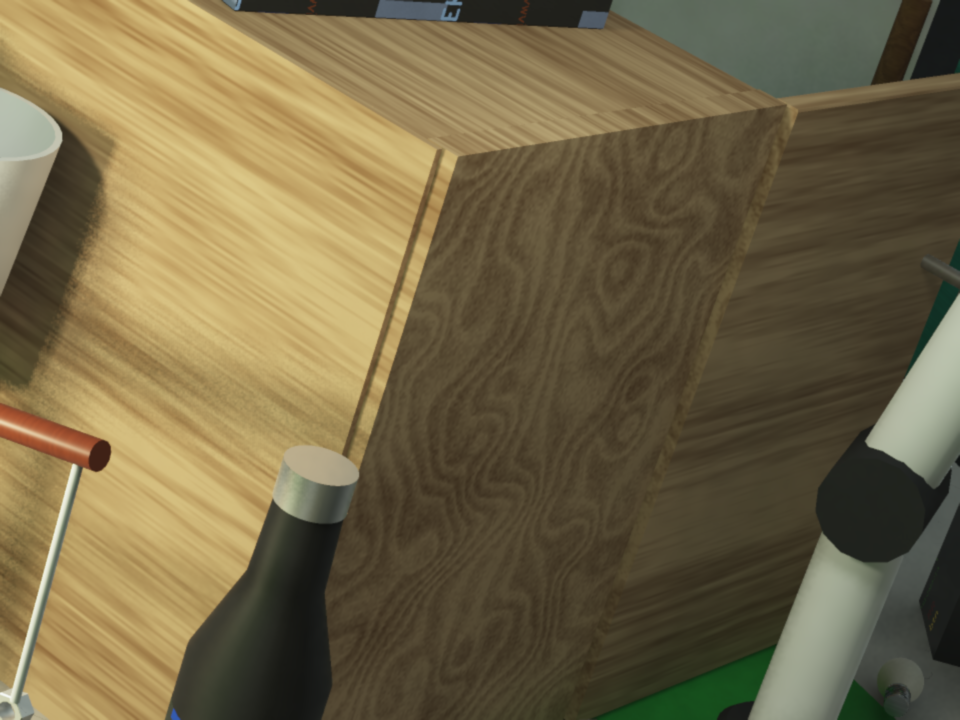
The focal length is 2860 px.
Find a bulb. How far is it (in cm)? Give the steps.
Position in the image: (899, 685)
Edge pixels: (878, 687), (922, 687)
Apparent size = 922 - 878 = 44 px
Actual size ≈ 2.4 cm
Distance from the camera = focal length * actual size / apparent size = 2860 * 2.4 / 44 = 156.0 cm
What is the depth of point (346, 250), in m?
1.151
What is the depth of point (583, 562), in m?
1.366
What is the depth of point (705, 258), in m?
1.309
